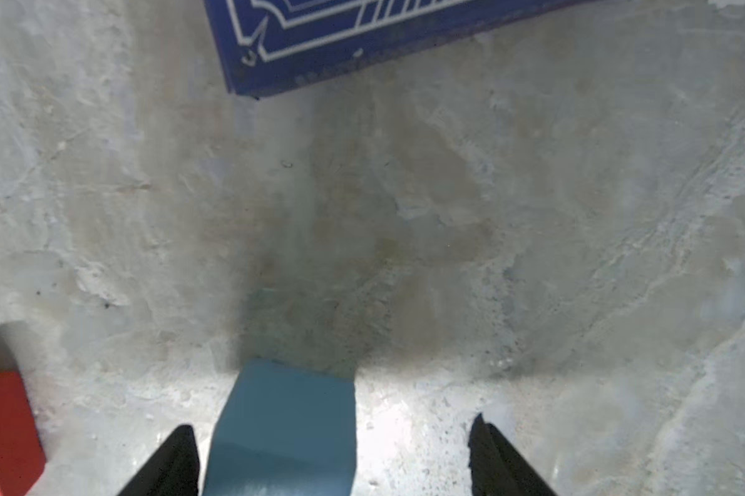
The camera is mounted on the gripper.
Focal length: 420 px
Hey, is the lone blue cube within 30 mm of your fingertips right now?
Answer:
Yes.
